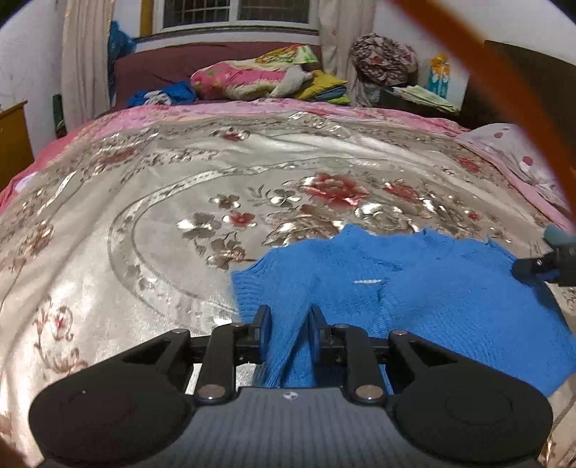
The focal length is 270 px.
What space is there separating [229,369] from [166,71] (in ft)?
6.97

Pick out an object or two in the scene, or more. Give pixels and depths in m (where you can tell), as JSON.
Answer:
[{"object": "floral satin bedspread", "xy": [162, 187], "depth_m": 0.354}, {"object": "dotted pillow", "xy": [511, 148]}, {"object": "small blue knit sweater", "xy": [413, 287]}]

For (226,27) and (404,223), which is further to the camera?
(226,27)

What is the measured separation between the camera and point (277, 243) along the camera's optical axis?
11.64 inches

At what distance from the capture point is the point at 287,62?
4.751ft

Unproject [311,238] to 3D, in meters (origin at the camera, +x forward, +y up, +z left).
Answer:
(0.308, 0.014, -0.024)

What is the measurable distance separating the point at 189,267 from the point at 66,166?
541mm

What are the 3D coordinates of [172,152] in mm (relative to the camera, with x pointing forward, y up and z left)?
(458, 189, 225)

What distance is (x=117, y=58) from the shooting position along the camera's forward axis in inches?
52.85

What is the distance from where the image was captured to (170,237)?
10.78 inches

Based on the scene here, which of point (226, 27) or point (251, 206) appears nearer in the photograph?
point (251, 206)

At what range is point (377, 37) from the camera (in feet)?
4.48

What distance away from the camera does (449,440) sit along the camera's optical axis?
3.7 centimetres

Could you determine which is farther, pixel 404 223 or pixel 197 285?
pixel 404 223

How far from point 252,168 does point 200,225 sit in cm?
18.1

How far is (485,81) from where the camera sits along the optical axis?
3.100ft

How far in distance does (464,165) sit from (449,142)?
220 mm

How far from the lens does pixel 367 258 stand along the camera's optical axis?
260mm
